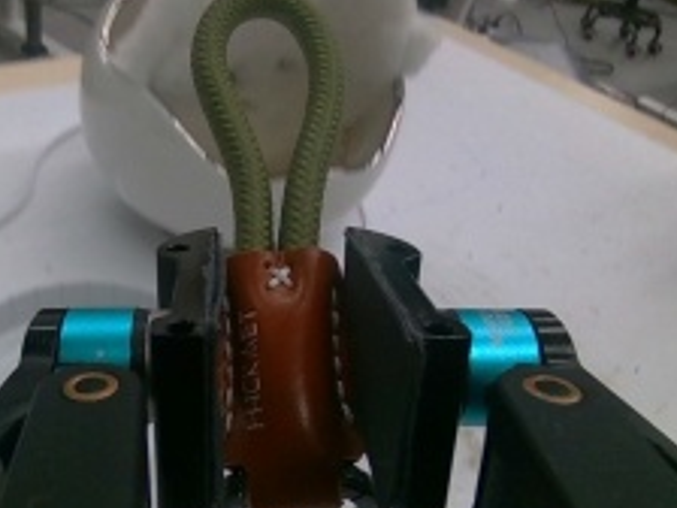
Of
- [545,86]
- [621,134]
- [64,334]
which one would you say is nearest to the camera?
[64,334]

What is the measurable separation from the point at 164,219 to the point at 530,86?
0.46m

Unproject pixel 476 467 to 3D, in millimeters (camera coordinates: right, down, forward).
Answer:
(50, 80, 255)

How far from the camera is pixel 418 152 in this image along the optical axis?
462 millimetres

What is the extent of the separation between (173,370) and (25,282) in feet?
0.64

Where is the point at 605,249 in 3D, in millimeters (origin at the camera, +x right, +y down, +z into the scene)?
(156, -2, 423)

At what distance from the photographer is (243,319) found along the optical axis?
0.330 feet

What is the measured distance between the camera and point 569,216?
44.5 centimetres

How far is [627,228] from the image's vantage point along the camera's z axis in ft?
1.49

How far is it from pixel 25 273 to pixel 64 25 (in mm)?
2093

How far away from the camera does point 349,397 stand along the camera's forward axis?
10.1 cm

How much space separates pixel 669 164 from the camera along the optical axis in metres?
0.56

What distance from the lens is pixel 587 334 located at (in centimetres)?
34.7

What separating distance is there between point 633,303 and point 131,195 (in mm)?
273

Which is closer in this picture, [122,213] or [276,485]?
[276,485]

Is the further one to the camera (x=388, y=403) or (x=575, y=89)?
(x=575, y=89)

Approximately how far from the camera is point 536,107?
59.2 centimetres

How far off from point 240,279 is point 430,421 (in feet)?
0.13

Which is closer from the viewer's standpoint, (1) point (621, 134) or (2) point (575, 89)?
(1) point (621, 134)

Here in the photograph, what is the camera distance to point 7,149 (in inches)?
13.04

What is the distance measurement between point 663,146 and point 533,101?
109 millimetres

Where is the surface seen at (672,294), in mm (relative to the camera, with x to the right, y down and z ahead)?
(183, 24, 402)

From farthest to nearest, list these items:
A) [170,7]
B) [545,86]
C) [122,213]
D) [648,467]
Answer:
[545,86]
[122,213]
[170,7]
[648,467]
